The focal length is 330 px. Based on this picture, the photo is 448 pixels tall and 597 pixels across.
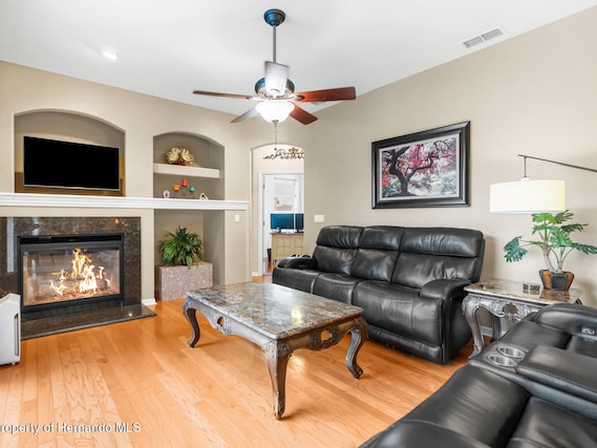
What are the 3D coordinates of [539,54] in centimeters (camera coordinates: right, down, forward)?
(205, -145, 286)

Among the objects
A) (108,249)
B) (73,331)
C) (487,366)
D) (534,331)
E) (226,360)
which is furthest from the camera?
(108,249)

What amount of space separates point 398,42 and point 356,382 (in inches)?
115

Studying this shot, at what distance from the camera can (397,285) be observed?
3157mm

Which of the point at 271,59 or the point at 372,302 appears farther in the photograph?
the point at 271,59

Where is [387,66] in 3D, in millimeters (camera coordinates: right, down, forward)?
(950, -1689, 3529)

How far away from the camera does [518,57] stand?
117 inches

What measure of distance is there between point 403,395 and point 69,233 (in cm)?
376

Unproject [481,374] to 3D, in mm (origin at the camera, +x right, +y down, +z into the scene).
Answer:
(598, 493, 1095)

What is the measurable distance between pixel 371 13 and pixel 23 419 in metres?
3.58

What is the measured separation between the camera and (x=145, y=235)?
4.16 m

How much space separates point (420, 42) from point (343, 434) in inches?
126

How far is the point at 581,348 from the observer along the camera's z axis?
1424 millimetres

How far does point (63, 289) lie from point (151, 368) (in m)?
2.20

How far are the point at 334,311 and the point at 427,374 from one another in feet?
2.93

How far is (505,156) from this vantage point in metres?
3.08

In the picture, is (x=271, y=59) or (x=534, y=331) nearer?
(x=534, y=331)

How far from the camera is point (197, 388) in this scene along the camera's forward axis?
7.04 feet

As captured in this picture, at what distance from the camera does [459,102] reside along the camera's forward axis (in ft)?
11.1

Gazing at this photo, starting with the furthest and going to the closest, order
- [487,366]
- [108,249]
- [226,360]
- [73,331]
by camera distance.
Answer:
1. [108,249]
2. [73,331]
3. [226,360]
4. [487,366]

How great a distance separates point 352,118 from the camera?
4.46 m

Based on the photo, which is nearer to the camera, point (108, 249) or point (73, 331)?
point (73, 331)

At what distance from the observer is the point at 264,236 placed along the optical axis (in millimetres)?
7197
